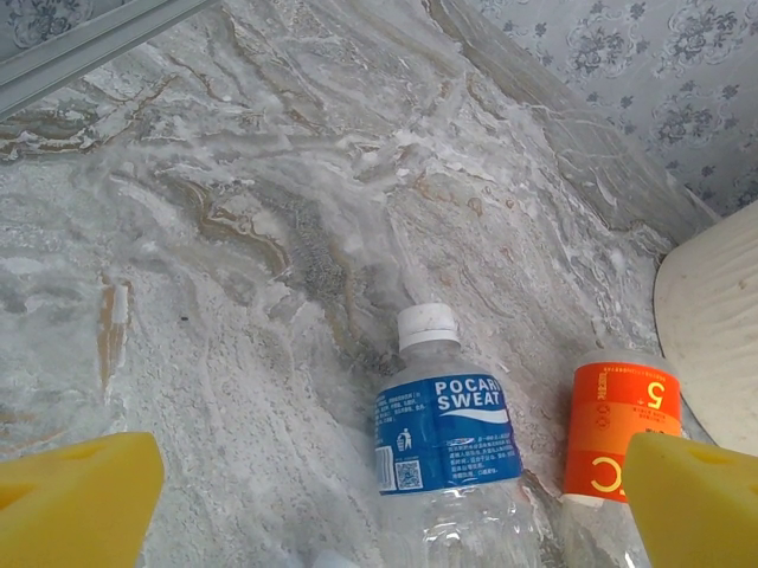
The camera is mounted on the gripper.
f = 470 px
The orange label located at (x=622, y=399): how far in front of the fingers, along the direction the hand points?
5 inches
Distance and direction, both horizontal and vertical, from the gripper's aim to the blue-labelled bottle located at (x=456, y=508)?
Right 1 inch / down 6 inches
does the white cap located at (x=424, y=322) fall within 3 inches of gripper tips
True or false?
False
how far forward must the claw go to be level with the blue-labelled bottle located at (x=456, y=508)
4 inches
